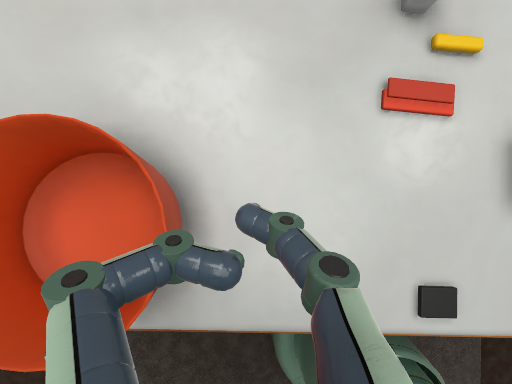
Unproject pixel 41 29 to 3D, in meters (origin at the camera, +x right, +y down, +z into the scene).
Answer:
(-0.274, -0.208, 0.320)

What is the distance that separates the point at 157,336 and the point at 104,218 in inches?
36.91

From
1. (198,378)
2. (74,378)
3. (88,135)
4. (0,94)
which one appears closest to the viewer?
(74,378)

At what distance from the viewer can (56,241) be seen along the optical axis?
0.306m

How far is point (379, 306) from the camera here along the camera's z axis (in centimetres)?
33.0

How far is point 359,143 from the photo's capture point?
0.338 metres

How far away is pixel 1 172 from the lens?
0.253 m

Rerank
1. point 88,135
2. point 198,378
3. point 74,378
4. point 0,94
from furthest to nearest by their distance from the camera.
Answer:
point 198,378
point 0,94
point 88,135
point 74,378

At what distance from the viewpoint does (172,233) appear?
7.1cm

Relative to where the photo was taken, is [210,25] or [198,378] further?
[198,378]

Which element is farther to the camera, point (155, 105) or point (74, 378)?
point (155, 105)

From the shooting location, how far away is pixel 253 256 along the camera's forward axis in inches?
12.73

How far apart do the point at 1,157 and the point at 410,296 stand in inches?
19.33

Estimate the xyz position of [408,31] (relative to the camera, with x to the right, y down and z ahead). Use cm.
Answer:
(21.2, -22.3, 34.8)

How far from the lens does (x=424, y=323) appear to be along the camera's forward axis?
1.090ft

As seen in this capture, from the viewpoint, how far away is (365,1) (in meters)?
0.346

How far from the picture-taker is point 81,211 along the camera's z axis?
1.013 ft

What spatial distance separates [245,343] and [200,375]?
8.75 inches

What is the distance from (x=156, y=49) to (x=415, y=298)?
47.4 centimetres

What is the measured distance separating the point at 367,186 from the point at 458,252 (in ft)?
0.503

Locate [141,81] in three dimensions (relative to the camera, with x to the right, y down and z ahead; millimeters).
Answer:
(-148, -143, 325)

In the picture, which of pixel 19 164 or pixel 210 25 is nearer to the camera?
pixel 19 164

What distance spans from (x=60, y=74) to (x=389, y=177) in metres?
0.449
